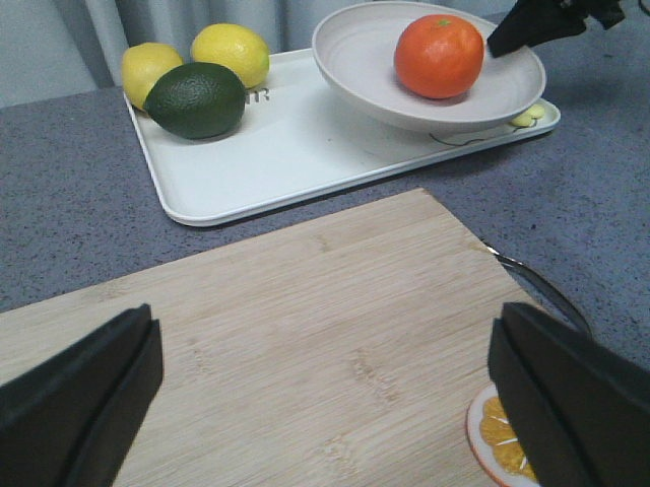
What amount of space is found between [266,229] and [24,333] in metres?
0.162

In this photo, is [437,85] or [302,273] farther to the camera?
[437,85]

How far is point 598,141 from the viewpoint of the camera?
463mm

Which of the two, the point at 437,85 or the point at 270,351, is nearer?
the point at 270,351

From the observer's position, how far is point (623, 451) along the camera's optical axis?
0.220ft

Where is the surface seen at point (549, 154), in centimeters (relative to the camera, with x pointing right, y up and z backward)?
(19.9, 5.9, -44.6)

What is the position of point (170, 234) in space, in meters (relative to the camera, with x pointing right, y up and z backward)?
(-0.113, -0.010, -0.362)

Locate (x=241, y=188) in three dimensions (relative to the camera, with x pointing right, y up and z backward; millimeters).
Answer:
(-68, 26, -401)

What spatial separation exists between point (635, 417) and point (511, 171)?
386 mm

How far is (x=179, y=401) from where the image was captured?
0.801 feet

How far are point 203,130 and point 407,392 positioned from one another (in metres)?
0.289

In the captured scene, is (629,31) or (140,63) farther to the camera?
(629,31)

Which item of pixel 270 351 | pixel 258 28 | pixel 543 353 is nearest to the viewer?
pixel 543 353

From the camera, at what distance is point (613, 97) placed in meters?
0.532

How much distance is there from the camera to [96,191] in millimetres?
402

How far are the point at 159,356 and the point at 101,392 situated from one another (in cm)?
2.4

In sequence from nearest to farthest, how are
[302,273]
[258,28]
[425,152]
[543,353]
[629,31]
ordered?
[543,353]
[302,273]
[425,152]
[258,28]
[629,31]

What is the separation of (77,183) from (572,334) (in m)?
0.412

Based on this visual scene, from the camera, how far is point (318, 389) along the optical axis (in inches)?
9.83

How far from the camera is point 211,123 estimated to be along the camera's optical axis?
0.433 meters

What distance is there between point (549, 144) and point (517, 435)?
0.416m

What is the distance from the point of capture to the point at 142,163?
1.420 feet

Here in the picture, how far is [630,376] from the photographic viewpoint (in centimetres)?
6.9
